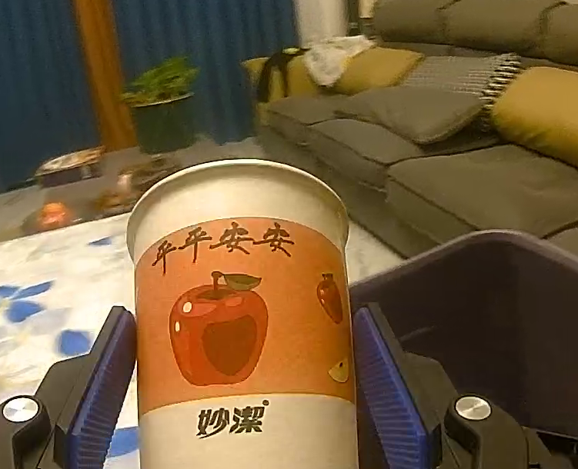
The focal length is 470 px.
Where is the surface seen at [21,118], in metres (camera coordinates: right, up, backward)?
(-1.849, 0.791, -2.869)

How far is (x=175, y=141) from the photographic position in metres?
1.31

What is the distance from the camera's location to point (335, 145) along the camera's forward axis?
183.1cm

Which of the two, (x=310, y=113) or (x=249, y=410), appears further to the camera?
(x=310, y=113)

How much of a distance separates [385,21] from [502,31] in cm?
97.0

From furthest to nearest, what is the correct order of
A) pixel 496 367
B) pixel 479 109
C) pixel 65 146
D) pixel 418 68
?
1. pixel 65 146
2. pixel 418 68
3. pixel 479 109
4. pixel 496 367

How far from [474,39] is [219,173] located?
2220 mm

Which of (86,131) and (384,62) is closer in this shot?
(384,62)

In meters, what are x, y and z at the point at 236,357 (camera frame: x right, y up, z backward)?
(-0.011, -0.026, -0.099)

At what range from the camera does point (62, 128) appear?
3012 mm

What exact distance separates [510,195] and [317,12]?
233.1 centimetres

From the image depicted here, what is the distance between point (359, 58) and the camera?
2.40 metres

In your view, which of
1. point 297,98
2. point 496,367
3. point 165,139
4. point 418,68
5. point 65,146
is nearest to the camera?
point 496,367

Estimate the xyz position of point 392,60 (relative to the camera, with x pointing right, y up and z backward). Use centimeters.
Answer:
(53.7, 86.6, -225.0)

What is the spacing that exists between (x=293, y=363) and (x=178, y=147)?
1.29 m

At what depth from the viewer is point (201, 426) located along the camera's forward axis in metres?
0.09

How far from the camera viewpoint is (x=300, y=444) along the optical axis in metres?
0.09

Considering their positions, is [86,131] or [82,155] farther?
[86,131]

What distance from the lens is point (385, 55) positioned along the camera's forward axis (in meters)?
2.33

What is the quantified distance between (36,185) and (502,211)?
9.845 ft

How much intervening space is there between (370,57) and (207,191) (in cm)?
246.7

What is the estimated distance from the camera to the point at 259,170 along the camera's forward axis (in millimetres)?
126

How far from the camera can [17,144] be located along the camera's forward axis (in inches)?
114.89
